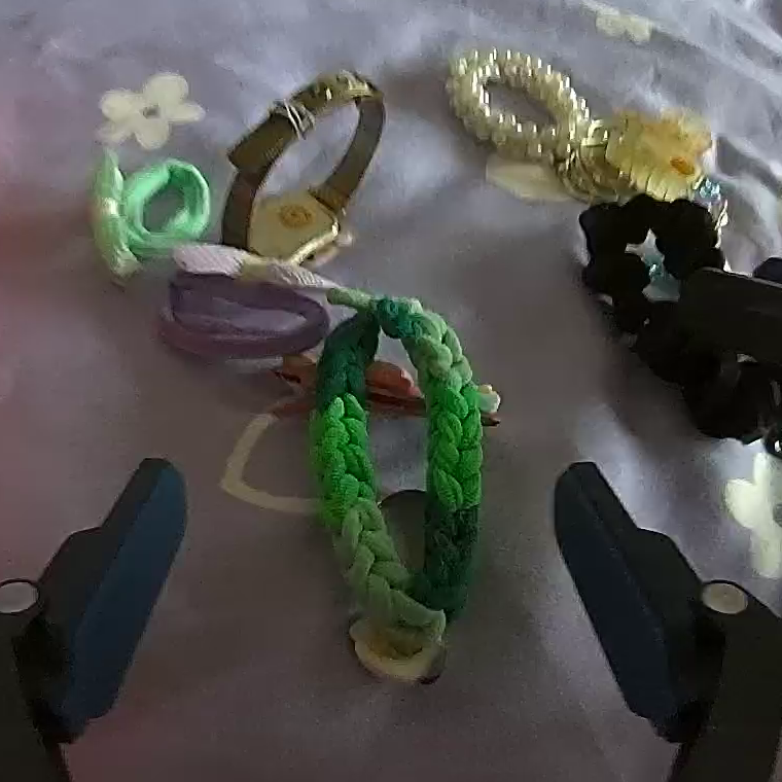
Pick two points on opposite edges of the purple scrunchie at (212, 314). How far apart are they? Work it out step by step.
Physical span ≈ 2.0 cm
Edges: (238, 358), (250, 281)
Apparent span = √((250 - 238)² + (358 - 281)²) = 78 px
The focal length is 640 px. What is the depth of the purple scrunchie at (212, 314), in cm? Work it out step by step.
Distance = focal length × physical span / apparent span = 640 × 2.0 / 78 = 16.4 cm
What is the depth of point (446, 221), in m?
0.21
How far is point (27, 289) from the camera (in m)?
0.18
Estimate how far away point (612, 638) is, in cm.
8.1
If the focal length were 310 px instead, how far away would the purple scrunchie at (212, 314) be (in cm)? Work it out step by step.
Distance = focal length × physical span / apparent span = 310 × 2.0 / 78 = 7.9 cm
